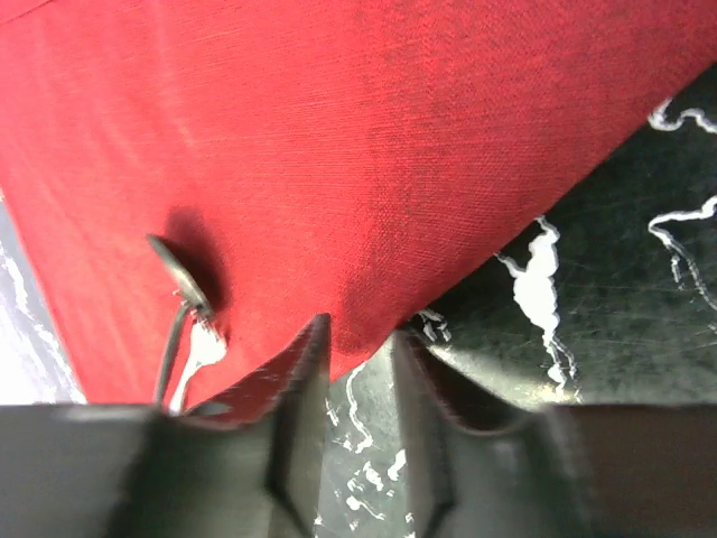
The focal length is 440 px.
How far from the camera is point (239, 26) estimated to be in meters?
0.141

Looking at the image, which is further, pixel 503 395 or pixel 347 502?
pixel 347 502

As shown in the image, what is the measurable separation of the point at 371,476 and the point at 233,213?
130 mm

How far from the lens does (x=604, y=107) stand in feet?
0.300

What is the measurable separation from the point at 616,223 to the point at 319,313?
0.331 feet

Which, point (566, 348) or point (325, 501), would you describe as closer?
point (566, 348)

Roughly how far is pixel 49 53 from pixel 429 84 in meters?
0.217

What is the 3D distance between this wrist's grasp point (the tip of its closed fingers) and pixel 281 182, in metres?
0.059

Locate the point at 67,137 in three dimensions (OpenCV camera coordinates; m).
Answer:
(-0.166, -0.077, 0.244)

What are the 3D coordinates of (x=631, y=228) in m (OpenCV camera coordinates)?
(0.062, -0.010, 0.100)

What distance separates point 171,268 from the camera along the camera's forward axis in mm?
192

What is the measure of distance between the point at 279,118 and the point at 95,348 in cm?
29.8

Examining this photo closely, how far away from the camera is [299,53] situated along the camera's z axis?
0.131 m

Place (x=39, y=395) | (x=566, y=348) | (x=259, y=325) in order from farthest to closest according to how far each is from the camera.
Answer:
(x=39, y=395)
(x=259, y=325)
(x=566, y=348)

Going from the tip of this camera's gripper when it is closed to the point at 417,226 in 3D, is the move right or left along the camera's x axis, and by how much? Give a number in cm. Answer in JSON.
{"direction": "right", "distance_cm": 1.8}

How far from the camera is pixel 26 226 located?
34.0 centimetres

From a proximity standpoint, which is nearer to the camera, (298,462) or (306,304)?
(298,462)

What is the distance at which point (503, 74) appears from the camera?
99 millimetres

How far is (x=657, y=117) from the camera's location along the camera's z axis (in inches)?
3.51

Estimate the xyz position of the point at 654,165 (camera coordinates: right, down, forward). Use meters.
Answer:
(0.062, -0.023, 0.093)

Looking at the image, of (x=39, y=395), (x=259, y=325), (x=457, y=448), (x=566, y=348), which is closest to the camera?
(x=457, y=448)

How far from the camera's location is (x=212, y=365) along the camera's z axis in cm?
23.7

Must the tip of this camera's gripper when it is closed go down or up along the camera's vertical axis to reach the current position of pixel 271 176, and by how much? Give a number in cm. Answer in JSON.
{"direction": "up", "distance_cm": 5.4}

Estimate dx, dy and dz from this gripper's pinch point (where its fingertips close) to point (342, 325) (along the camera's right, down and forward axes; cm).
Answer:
(-0.6, -0.1, 0.9)

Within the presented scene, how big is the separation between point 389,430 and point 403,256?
0.266ft

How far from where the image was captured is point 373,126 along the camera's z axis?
0.124 meters
